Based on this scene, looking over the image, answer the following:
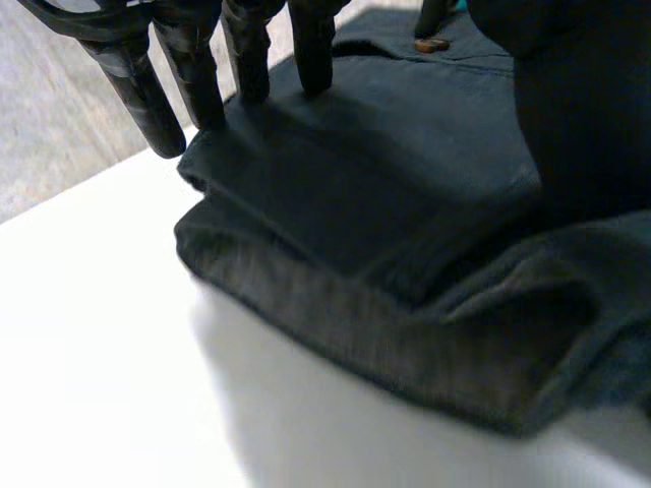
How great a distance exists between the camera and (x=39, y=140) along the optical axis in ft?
1.664

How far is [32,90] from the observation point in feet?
1.608

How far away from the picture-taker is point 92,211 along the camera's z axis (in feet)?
1.530

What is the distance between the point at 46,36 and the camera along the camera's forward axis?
48.4cm

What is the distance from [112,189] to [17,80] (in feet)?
0.551

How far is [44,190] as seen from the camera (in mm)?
524

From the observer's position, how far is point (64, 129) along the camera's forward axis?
1.704 ft

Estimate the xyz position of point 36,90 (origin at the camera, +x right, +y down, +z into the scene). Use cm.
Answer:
(-36.1, -19.5, 49.2)

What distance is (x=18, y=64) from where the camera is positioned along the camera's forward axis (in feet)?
1.564

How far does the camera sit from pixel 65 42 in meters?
0.496

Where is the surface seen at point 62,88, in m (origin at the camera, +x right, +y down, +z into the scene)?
(-0.338, -0.203, 0.507)

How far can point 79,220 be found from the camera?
0.459 metres

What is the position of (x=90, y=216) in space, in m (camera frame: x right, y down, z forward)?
(-0.274, -0.036, 0.459)
